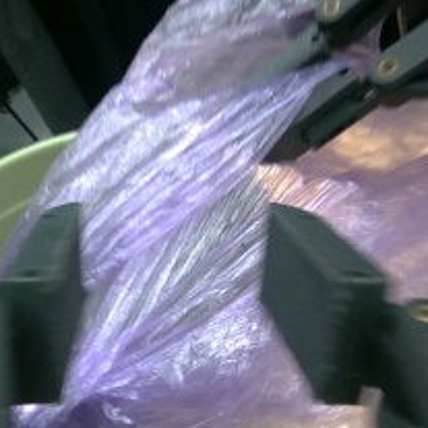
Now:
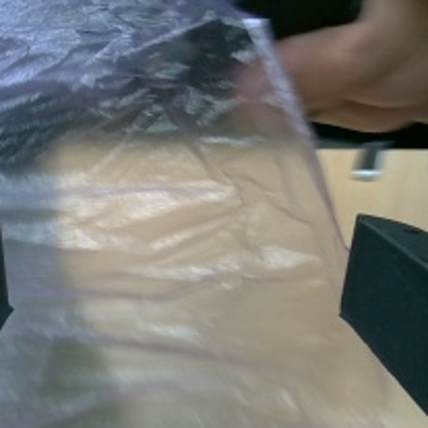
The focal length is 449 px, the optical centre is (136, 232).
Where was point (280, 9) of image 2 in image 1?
moved
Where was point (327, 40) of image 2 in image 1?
out of view
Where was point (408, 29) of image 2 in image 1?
out of view
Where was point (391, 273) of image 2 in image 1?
on the gripper
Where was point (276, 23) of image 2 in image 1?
moved
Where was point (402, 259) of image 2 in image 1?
on the gripper
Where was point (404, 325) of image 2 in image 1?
on the gripper
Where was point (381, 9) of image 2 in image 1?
out of view
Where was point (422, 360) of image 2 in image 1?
on the gripper
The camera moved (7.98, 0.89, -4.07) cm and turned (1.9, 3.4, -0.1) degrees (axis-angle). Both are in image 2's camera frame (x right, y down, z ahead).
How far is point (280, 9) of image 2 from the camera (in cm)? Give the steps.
Same point in image 1: it moved, so can't triangulate
Estimated depth ≈ 11.6 cm
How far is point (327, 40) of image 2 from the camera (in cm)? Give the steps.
Same point in image 1: out of view, so can't triangulate
Estimated depth ≈ 12.3 cm
